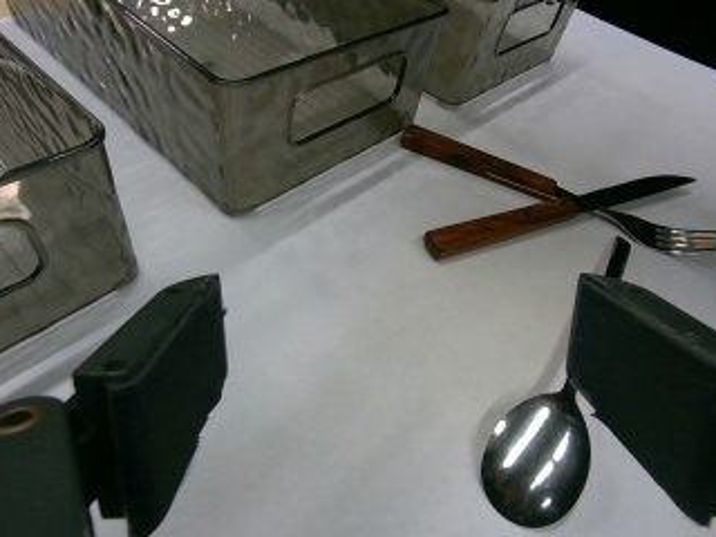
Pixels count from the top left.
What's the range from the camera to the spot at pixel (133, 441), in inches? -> Roughly 2.6 in
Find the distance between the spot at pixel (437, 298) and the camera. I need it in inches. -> Roughly 9.3 in
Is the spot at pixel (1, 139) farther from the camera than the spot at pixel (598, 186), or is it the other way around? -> The spot at pixel (598, 186)
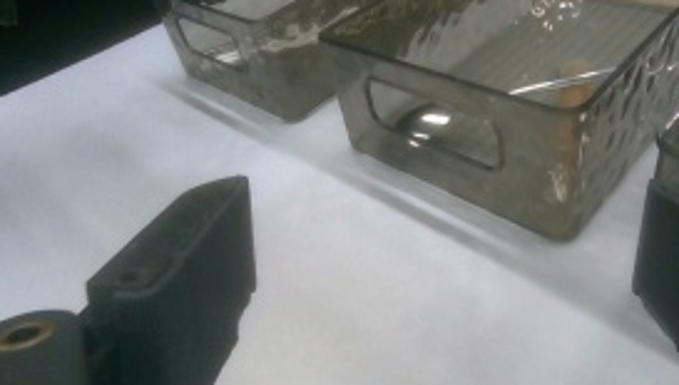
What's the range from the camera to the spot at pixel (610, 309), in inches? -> Roughly 8.4 in
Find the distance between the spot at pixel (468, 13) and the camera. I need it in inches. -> Roughly 14.7 in
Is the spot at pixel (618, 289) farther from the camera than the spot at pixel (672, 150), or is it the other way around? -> The spot at pixel (618, 289)
